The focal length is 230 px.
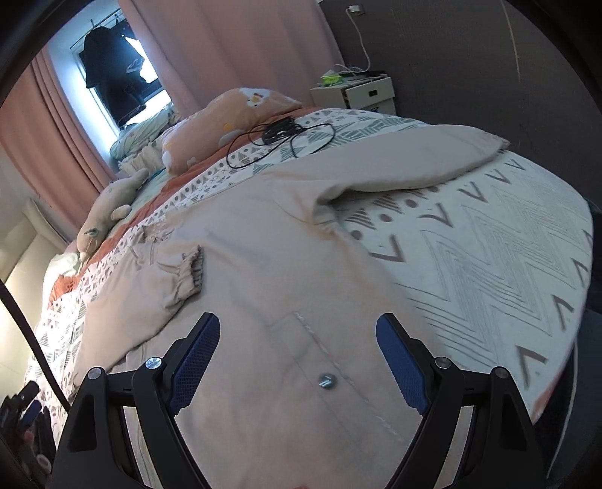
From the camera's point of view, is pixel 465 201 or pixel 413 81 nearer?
pixel 465 201

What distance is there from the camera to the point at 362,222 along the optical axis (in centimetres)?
29.5

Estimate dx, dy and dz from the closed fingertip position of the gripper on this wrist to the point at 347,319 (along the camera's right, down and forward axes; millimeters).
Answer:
(44, 29, 88)

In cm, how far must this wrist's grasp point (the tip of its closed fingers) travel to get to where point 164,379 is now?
8.1

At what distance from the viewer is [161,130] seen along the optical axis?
4.313ft

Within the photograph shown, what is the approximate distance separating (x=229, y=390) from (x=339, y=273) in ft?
0.563

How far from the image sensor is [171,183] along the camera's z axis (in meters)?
0.825

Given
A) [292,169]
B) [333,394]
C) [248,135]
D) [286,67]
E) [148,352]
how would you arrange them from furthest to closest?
[286,67] > [248,135] > [292,169] > [148,352] > [333,394]

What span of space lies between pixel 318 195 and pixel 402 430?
30.0 cm

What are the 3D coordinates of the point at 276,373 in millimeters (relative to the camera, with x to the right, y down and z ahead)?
(-22, 117, 204)

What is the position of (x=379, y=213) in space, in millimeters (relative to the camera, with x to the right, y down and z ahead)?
(103, -48, 296)

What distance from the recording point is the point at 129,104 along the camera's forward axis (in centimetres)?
118.5

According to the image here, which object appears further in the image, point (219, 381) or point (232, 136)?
point (232, 136)

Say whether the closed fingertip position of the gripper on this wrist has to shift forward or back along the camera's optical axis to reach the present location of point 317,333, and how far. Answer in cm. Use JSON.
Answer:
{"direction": "forward", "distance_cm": 9.1}

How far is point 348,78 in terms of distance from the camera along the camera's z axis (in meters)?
1.193

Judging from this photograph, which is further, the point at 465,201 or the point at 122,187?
the point at 122,187

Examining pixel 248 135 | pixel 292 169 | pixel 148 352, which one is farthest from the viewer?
pixel 248 135

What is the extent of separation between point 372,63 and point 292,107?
0.858 m

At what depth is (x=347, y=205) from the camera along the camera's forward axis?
1.071 feet

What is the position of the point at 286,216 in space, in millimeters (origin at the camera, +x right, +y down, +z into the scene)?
(-20, -52, 370)

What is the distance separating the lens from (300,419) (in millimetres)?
161

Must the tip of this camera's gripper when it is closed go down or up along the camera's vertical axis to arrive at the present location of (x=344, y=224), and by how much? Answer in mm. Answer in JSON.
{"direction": "up", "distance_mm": 69}

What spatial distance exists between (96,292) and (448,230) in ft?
2.927

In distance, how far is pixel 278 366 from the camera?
20.8cm

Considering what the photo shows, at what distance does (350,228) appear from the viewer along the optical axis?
0.963 feet

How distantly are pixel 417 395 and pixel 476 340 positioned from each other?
0.142m

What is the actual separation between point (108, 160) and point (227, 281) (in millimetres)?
1540
